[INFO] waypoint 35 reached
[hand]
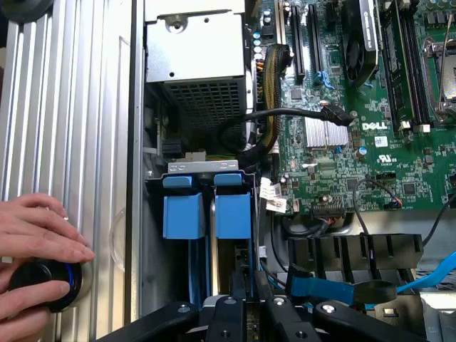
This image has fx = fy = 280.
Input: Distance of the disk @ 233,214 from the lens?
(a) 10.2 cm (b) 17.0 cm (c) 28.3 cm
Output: b
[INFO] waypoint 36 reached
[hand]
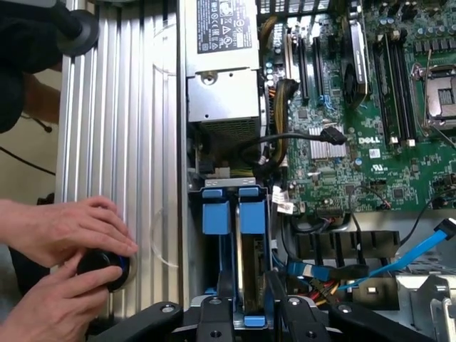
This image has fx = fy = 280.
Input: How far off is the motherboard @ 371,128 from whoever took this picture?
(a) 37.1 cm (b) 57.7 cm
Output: a
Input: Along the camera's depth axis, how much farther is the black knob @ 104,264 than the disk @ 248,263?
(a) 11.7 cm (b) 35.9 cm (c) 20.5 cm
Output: a
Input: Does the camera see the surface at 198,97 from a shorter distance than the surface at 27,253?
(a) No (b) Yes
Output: b
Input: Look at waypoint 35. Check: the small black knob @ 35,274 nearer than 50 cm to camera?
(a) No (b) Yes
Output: b
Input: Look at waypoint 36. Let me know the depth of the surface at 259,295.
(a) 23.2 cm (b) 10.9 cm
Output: a
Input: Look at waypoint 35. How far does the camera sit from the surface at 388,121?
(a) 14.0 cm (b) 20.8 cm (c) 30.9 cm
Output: c
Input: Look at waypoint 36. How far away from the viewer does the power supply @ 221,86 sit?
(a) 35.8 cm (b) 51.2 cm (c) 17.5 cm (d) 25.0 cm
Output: d
